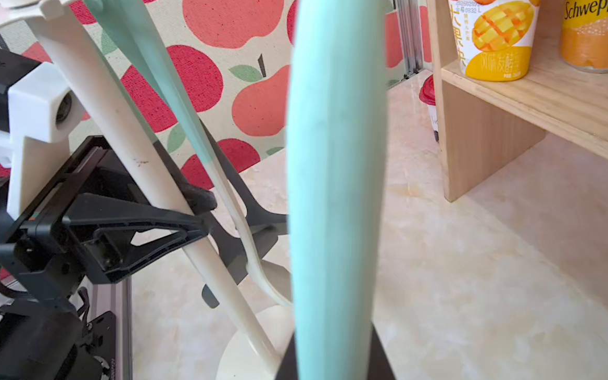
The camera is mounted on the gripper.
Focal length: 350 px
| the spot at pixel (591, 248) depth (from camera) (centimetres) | 41 |
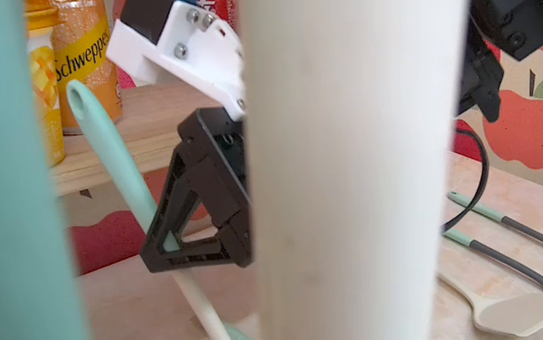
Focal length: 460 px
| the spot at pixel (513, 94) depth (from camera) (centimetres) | 80 |
